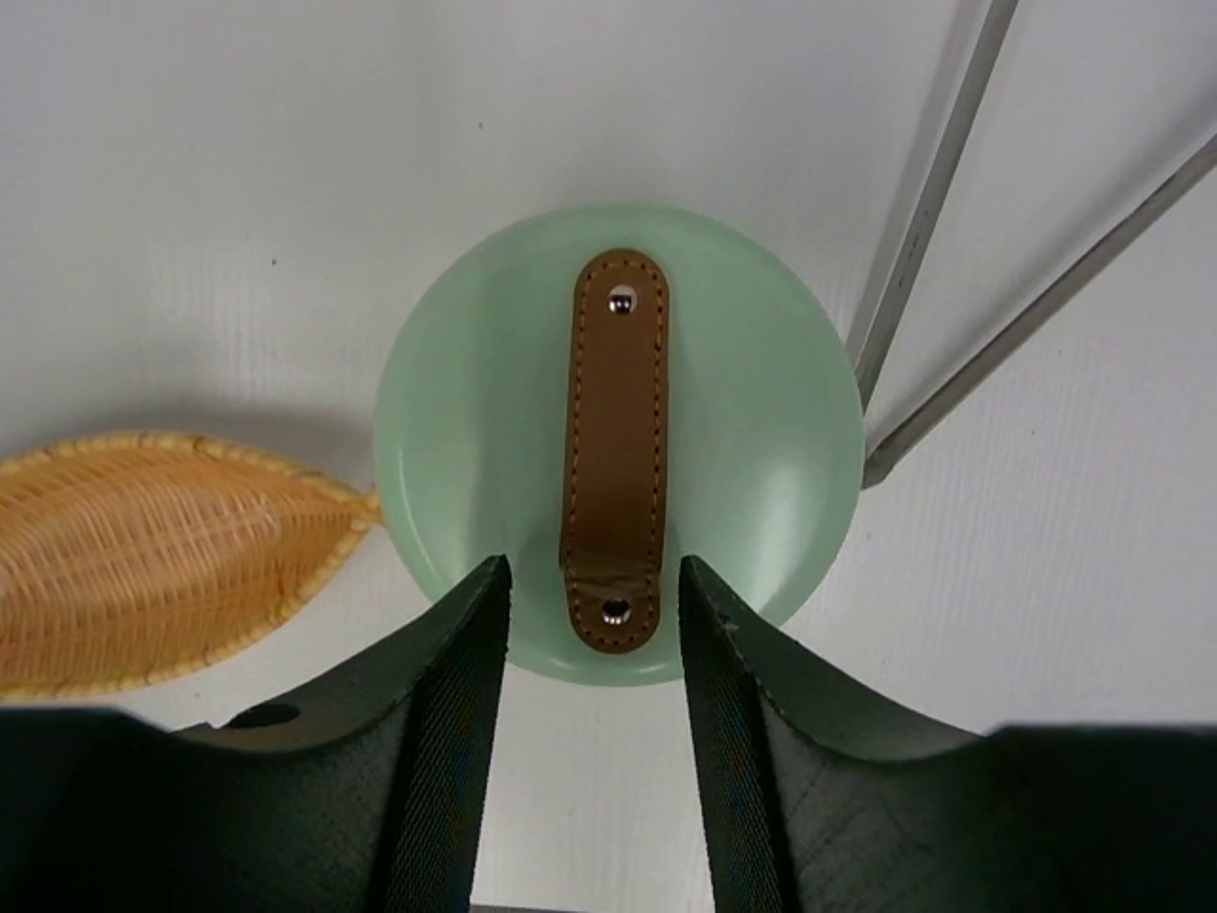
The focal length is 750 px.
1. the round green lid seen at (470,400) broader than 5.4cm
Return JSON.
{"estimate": true}
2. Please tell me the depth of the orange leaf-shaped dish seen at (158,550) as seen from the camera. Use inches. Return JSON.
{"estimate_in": 12.8}
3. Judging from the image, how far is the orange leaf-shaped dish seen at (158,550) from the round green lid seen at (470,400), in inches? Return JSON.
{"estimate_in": 9.6}
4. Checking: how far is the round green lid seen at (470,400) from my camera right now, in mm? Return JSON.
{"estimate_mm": 156}
